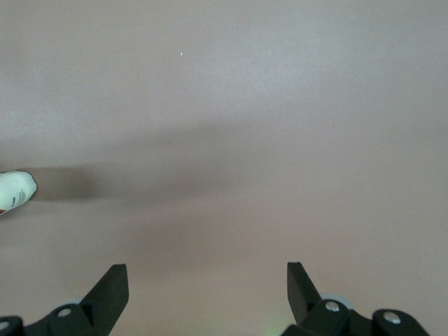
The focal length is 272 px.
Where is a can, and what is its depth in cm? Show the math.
Position in the image: (15, 190)
Endpoints: (18, 171), (18, 206)
Apparent size = 206 - 171 = 35 px
Physical size ≈ 7.2 cm
Distance from the camera = focal length · physical size / apparent size = 272 · 7.2 / 35 = 56.0 cm
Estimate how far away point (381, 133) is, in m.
0.548
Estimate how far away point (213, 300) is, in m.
0.651
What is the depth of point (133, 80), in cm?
52.3
